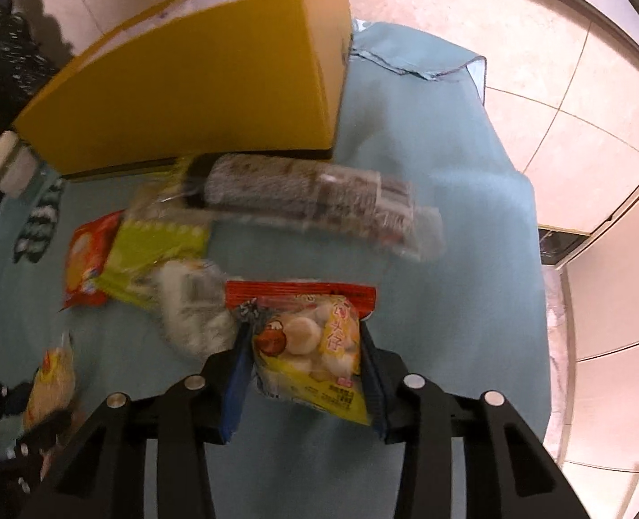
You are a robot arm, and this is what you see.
Does the spot at <509, 130> or the spot at <400, 109> sit farther from the camera?

The spot at <509, 130>

Please tell me the depth of the spot at <438, 80> as seen from the camera. No need to be exact. Say it as you would aloud.

Two hundred thirteen millimetres

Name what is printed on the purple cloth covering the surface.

The cloth is blue, and looks plain.

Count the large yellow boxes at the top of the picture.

One.

Give me the depth of the yellow snack bag located at <309, 348>. No need to be exact. Say it as you would aloud.

One hundred one millimetres

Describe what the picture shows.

A black two-jawed gripper is positioned around a red and yellow snack packet on a blue cloth, with other packets and a large yellow box nearby and a tiled floor to the side.

